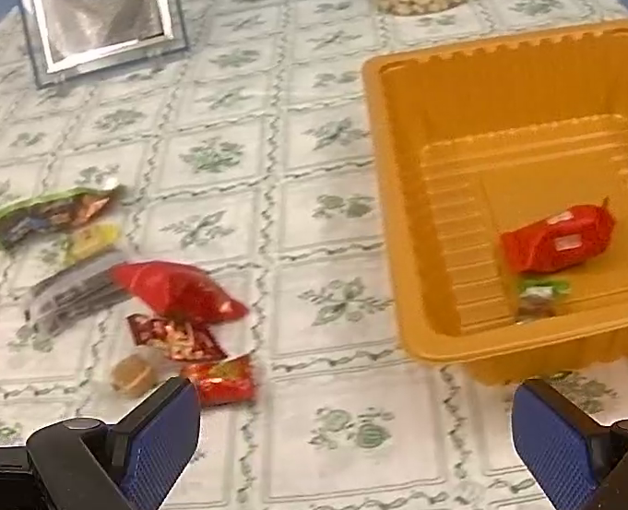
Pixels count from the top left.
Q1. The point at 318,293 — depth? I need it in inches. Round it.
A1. I'd estimate 16 in.

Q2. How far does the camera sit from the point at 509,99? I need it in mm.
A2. 470 mm, roughly.

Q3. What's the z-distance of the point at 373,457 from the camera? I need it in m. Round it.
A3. Maybe 0.31 m.

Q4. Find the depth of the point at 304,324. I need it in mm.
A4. The point at 304,324 sits about 386 mm away.

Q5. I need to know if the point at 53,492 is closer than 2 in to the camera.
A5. nope

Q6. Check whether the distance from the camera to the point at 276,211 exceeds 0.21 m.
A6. yep

